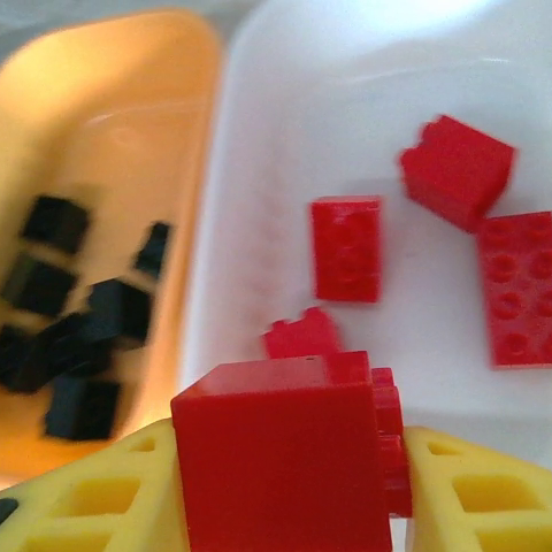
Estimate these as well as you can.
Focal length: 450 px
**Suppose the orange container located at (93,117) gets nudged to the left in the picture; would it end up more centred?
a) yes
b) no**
b) no

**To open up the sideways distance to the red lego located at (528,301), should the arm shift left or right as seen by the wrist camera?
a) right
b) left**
b) left

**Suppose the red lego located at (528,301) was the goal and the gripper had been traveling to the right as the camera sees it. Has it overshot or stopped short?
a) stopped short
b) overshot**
a) stopped short

